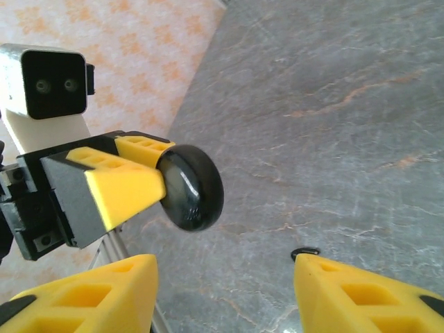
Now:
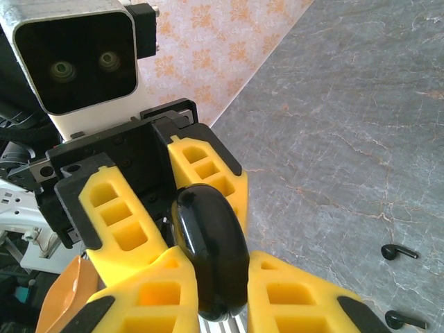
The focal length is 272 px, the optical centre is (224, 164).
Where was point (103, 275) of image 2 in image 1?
moved
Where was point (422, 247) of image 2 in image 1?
[320, 242]
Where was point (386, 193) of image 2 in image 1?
[284, 205]
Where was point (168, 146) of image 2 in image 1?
moved
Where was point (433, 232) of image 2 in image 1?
[323, 226]
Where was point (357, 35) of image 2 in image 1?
[235, 82]
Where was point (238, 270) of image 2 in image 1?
on the gripper
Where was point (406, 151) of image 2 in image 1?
[289, 164]
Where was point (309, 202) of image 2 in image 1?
[230, 234]
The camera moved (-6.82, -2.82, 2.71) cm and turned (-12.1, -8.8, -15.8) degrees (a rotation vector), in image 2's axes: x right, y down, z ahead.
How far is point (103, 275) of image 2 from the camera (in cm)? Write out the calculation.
Same point in image 1: it moved, so can't triangulate
Estimated depth ≈ 9.6 cm
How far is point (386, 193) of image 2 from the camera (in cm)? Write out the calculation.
Same point in image 1: (284, 205)
Lens distortion: small
Corrected for the turn = (284, 205) rotated by (12.1, 8.8, 15.8) degrees = (322, 169)
Disparity in x = 322 - 386 = -64 px
Pixels from centre = 322 - 224 = 98 px
Depth = (focal length * move right - pixels from centre * move ahead) / disparity = (272 * (-6.82) - 98 * 2.71) / (-64) = (-1855.04 - 265.58) / (-64) = -2120.62 / (-64) = 33.1 cm
